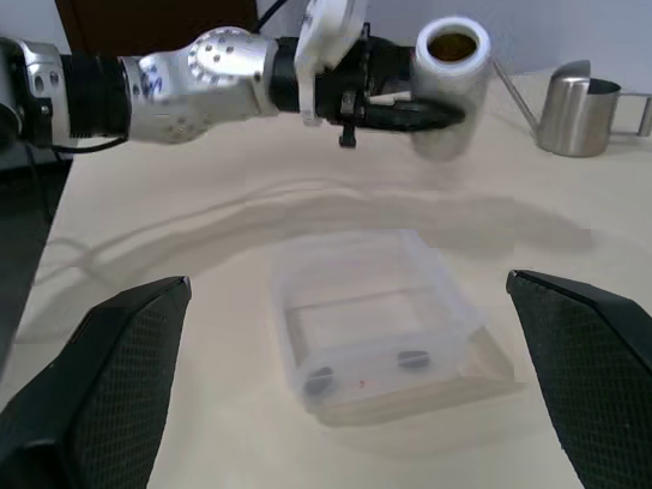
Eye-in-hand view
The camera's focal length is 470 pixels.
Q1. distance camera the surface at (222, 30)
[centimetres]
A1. 34cm.

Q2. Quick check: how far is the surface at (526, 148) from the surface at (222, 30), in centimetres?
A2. 38cm.

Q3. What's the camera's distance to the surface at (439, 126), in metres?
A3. 0.32m.

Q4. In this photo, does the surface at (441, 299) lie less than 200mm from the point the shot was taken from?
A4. Nope.

